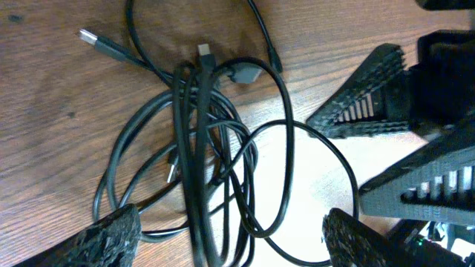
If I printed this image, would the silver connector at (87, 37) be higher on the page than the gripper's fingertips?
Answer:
Yes.
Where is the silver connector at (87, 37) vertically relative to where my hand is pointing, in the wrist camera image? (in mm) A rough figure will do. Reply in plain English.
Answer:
Nudge it 62 millimeters up.
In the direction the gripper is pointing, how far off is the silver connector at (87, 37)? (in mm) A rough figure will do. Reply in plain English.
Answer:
67 millimeters ahead.
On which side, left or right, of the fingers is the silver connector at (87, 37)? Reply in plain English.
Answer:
For the silver connector at (87, 37), it's left.
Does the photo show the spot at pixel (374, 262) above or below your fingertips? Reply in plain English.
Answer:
In the photo, the spot at pixel (374, 262) is below the fingertips.
